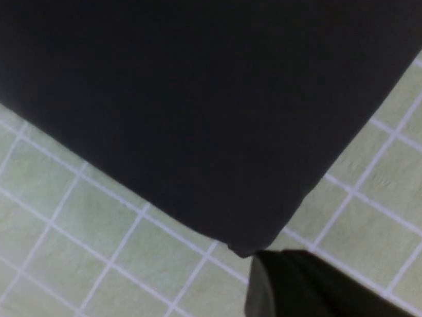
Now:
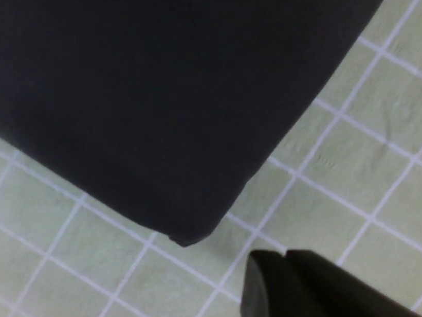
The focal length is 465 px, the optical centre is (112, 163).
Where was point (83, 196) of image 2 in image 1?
[145, 208]
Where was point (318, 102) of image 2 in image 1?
[374, 122]
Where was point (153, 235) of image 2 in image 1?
[212, 247]
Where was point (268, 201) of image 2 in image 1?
[324, 217]
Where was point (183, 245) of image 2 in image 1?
[242, 256]
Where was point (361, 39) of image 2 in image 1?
[417, 62]
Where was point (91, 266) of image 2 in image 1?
[151, 274]
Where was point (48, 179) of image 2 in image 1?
[113, 192]
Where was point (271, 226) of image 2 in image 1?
[328, 241]
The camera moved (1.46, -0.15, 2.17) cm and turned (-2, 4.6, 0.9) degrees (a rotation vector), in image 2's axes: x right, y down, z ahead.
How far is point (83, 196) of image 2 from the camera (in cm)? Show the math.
In image 1: (145, 208)
Lens distortion: small
Without the rotation = (145, 208) rotated by (2, -4.6, -0.9) degrees = (108, 191)
Shift in x = 108 − 83 = 25 px
Pixels from centre = 108 − 112 = -4 px
Depth = (focal length × move right − pixels from centre × move ahead) ÷ shift = (465 × 1.46 − (-4) × 2.17) ÷ 25 = (678.9 − (-8.68)) ÷ 25 = 687.58 ÷ 25 = 27.5 cm
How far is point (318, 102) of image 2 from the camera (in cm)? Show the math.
In image 1: (374, 122)
Lens distortion: small
Without the rotation = (374, 122) rotated by (2, -4.6, -0.9) degrees = (327, 104)
Shift in x = 327 − 318 = 9 px, too small to triangulate
Estimated depth ≈ 26.0 cm
